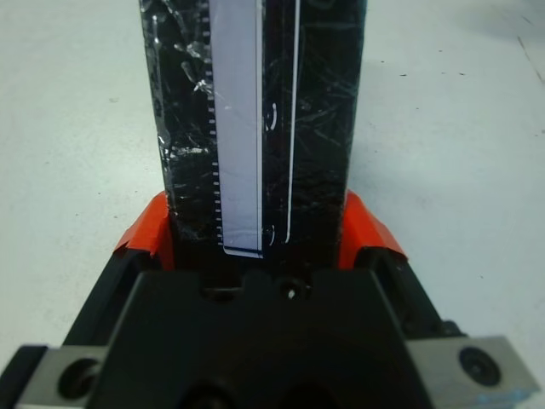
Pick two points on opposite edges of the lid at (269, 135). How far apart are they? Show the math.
Actual size: about 6.2 cm
Edge pixels: (158, 135), (352, 135)
Size in pixels = 352 - 158 = 194 px
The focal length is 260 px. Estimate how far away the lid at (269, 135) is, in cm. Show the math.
Distance from the camera = focal length * actual size / size in pixels = 260 * 6.2 / 194 = 8.3 cm
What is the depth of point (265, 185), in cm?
8.7
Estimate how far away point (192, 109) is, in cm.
8.0
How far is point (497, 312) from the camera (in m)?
0.122
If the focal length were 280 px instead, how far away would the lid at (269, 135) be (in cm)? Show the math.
Distance from the camera = focal length * actual size / size in pixels = 280 * 6.2 / 194 = 8.9 cm
